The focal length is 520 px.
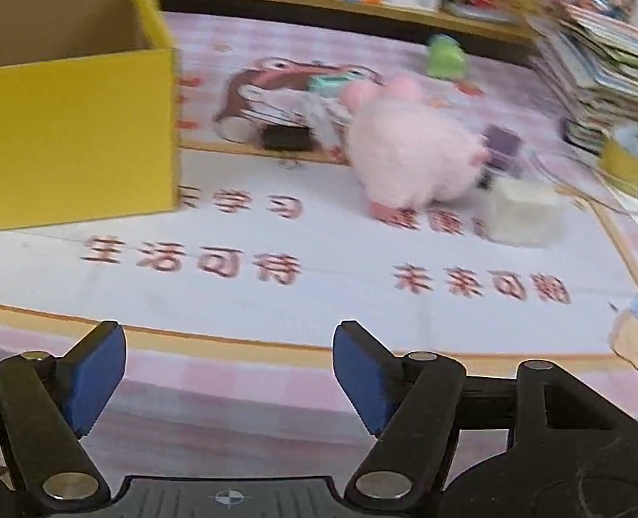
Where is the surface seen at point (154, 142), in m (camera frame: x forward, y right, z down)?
(0.307, -0.099, -0.071)

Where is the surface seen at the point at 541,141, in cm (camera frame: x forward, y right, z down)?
(53.5, 24.7, -12.0)

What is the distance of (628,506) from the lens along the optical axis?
54mm

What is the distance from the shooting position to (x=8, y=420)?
0.066 metres

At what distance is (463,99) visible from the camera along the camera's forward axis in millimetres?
582

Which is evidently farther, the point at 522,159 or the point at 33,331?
the point at 522,159

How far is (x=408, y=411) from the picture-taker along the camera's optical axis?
8.0cm

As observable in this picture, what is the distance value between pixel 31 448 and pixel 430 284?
0.989ft

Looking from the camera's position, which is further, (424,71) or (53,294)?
(424,71)

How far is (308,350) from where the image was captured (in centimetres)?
28.6

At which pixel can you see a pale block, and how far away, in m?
(526, 212), 0.370 m

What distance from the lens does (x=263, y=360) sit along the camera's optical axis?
0.276 m

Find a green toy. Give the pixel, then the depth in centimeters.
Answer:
[447,60], 59.8 centimeters

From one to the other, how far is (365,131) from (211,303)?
0.530ft

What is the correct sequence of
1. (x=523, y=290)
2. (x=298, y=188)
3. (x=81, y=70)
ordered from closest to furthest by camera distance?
(x=81, y=70), (x=523, y=290), (x=298, y=188)

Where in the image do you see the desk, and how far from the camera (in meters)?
(387, 245), 0.363 meters

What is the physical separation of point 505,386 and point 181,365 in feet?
0.667

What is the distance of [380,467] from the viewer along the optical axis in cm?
6.6

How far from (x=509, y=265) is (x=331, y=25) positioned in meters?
0.517

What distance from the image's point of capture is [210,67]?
537 mm

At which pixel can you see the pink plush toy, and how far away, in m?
(409, 152), 0.354 m
